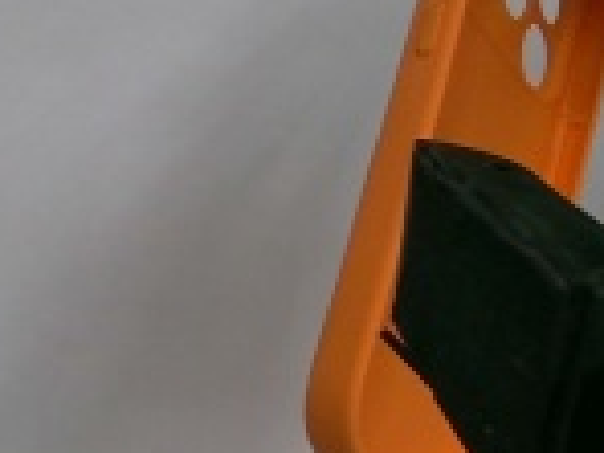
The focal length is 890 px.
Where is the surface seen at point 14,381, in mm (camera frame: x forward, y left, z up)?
(255, 86, -46)

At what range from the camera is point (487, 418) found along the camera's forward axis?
3.65 inches

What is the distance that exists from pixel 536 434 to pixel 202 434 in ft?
0.65

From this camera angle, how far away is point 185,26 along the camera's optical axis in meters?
0.38

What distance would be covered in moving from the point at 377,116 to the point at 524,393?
1.020 feet

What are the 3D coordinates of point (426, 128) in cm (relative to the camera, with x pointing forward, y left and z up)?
(18.4, -2.4, 2.0)

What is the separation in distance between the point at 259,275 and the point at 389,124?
139 mm

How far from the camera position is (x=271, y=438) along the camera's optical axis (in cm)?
28.0

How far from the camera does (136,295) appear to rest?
29.0cm

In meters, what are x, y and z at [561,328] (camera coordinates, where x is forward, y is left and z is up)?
(0.081, -0.021, -0.009)

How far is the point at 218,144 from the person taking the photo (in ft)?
1.13

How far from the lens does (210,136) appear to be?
34.7 cm

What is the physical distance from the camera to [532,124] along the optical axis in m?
0.24

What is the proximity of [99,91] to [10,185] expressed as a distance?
0.201 feet

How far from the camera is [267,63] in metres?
0.39

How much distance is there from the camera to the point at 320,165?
361 millimetres

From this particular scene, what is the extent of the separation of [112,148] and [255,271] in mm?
70

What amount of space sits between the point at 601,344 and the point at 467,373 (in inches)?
0.72
